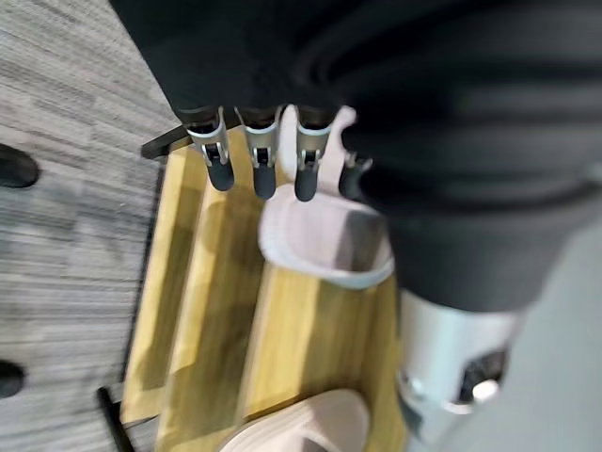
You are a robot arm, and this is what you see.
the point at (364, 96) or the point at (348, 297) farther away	The point at (348, 297)
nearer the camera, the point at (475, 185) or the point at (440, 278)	The point at (475, 185)
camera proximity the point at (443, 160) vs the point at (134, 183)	The point at (443, 160)
